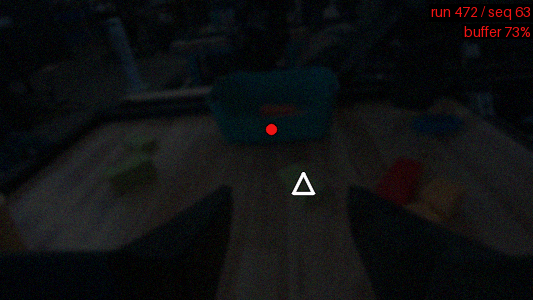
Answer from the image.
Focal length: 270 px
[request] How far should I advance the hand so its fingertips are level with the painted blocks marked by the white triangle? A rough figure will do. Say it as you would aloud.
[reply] eight inches
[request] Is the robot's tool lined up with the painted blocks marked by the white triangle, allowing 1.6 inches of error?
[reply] no
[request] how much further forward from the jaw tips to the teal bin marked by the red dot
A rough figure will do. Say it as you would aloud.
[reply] twelve inches
